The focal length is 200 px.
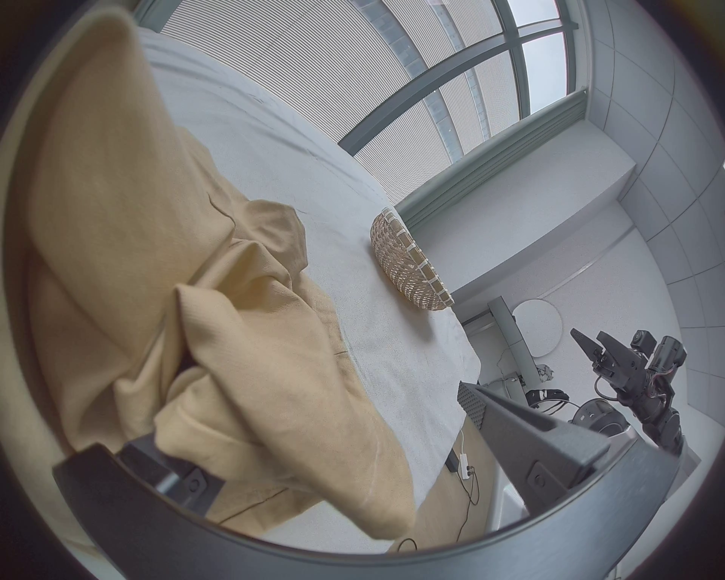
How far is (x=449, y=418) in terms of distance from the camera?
0.33 meters

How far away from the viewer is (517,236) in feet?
4.59

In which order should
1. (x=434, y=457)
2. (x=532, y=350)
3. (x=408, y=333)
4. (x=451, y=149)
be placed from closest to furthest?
(x=434, y=457) → (x=408, y=333) → (x=451, y=149) → (x=532, y=350)

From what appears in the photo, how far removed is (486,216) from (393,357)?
184.5 cm

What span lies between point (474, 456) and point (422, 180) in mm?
2458

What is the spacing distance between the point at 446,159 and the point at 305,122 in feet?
4.07

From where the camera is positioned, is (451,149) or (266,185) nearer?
(266,185)

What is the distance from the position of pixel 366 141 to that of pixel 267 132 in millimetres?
1005

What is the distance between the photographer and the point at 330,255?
11.44 inches

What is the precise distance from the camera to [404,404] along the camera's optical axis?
0.798 ft

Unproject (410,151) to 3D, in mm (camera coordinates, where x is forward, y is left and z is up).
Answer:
(1242, -352, 1033)

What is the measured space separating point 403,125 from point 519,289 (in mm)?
1982

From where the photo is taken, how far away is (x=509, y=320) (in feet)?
5.57

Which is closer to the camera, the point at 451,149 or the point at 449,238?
the point at 451,149

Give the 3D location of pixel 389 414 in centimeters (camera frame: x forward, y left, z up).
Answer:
(21.0, -3.2, -15.0)

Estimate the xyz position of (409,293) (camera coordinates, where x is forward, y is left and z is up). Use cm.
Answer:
(37.7, -9.1, -0.6)

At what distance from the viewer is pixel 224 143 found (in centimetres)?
21.5

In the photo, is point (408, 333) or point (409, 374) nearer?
point (409, 374)

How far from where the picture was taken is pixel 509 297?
1858 millimetres

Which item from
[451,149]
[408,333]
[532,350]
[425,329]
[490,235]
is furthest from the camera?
[532,350]

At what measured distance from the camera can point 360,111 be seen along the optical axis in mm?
975

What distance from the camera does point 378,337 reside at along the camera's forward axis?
27.7cm

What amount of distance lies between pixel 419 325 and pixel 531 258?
203.9 centimetres
